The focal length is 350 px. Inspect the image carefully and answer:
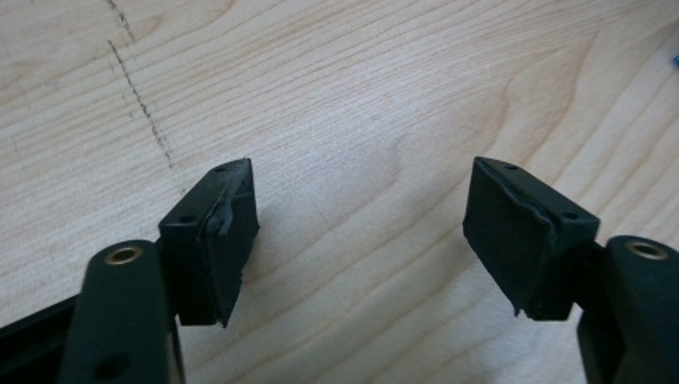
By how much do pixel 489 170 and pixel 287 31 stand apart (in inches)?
4.12

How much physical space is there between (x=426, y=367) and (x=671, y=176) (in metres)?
0.12

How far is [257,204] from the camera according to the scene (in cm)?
11.6

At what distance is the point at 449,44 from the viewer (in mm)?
151

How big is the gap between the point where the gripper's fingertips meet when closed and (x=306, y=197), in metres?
0.02

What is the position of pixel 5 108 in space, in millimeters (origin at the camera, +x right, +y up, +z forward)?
(-120, 30, 124)

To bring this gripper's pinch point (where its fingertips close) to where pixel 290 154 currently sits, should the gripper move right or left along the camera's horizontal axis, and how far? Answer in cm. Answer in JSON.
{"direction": "left", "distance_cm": 2.7}

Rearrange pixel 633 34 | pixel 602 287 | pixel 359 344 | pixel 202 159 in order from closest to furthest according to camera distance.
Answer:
pixel 602 287 → pixel 359 344 → pixel 202 159 → pixel 633 34

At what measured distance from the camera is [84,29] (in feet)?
0.46

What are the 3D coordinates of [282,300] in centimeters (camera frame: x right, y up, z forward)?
(-1.7, -3.2, 10.4)

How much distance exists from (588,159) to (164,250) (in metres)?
0.15

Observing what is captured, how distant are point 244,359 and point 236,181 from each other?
0.05m

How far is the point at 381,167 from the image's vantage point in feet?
0.41

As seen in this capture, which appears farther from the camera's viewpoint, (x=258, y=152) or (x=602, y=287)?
(x=258, y=152)

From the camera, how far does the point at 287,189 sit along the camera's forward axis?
119 mm

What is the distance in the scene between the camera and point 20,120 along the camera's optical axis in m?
0.12

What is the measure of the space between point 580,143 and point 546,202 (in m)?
0.08

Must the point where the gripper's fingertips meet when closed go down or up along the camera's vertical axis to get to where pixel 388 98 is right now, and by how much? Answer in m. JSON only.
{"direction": "up", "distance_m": 0.039}

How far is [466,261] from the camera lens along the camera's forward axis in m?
0.11

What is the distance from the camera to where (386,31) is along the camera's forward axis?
0.15 metres

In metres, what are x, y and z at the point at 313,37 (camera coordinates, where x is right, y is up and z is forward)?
(-0.011, 0.066, 0.147)

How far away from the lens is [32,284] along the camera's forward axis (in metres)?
0.10

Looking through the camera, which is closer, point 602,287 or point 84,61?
point 602,287

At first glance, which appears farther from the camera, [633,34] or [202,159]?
[633,34]

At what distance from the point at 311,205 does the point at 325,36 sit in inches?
3.06

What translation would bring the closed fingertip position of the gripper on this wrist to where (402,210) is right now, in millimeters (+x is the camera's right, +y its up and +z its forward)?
(12, -4, 7)

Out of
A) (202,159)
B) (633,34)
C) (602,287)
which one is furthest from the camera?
(633,34)
